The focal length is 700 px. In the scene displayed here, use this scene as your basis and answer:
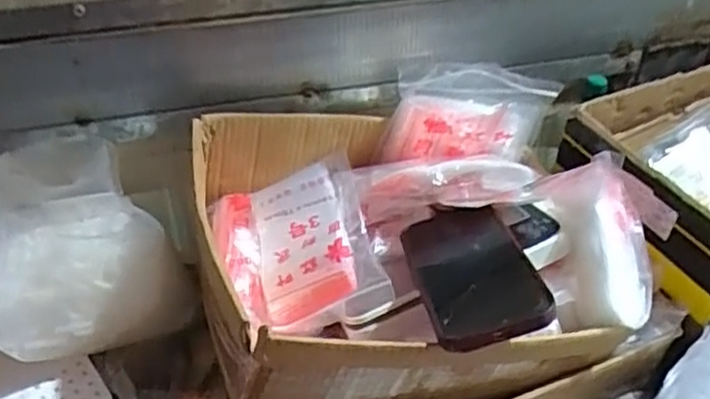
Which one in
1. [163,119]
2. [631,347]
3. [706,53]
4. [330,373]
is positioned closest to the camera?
[330,373]

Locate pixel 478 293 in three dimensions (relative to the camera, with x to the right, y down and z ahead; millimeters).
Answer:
(105, 81, 598)

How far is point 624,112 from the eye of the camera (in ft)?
2.253

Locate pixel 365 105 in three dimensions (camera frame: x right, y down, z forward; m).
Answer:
(0.010, -0.093, 0.693)

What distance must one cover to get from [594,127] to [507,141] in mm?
83

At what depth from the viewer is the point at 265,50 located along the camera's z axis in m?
0.628

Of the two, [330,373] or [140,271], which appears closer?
[330,373]

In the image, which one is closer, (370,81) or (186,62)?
(186,62)

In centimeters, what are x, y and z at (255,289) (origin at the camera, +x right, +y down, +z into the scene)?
(-8.1, 7.3, 56.7)

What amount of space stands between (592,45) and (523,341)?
0.333 m

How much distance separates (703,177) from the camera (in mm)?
655

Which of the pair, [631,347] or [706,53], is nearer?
[631,347]

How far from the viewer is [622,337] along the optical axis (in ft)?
1.808

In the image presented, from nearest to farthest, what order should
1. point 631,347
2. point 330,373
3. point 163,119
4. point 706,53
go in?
1. point 330,373
2. point 631,347
3. point 163,119
4. point 706,53

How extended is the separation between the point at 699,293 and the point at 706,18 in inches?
11.49

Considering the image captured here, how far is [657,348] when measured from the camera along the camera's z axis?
58.4cm

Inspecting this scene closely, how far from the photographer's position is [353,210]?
586 millimetres

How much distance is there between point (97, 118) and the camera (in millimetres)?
614

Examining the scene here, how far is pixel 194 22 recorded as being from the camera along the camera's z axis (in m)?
0.567

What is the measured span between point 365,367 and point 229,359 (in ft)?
0.321

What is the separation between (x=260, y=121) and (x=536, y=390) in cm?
33.0

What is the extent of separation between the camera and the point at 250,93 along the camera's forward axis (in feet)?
2.108

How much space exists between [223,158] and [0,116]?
0.192 m
